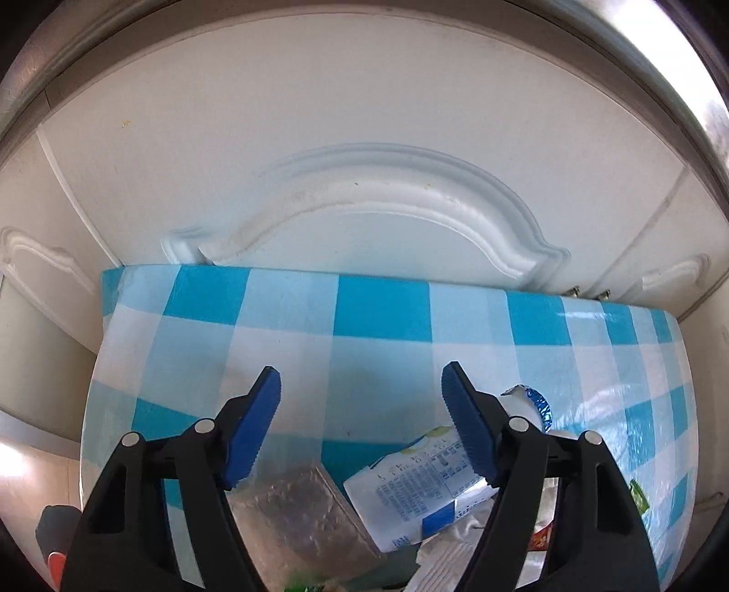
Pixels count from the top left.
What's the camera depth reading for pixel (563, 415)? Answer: 129mm from the camera.
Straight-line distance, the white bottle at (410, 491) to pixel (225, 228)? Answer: About 150mm apart.
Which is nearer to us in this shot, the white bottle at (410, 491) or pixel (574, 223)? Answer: The white bottle at (410, 491) is closer.
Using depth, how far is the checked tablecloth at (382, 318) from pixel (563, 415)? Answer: Around 134mm.
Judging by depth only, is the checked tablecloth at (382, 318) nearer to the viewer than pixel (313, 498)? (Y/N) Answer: N
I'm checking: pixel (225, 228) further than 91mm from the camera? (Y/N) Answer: Y
